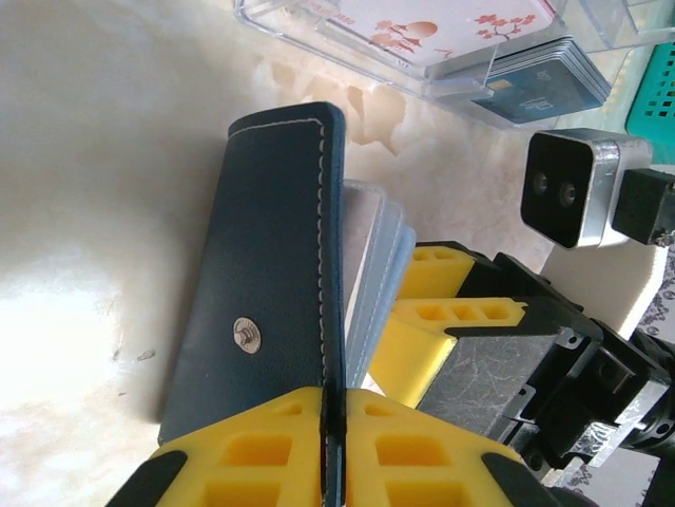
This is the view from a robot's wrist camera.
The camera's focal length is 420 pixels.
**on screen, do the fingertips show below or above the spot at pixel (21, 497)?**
Above.

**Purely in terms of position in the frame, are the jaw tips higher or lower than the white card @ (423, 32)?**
Lower.

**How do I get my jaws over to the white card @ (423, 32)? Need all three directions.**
Right 31 mm, then up 79 mm, then forward 97 mm.

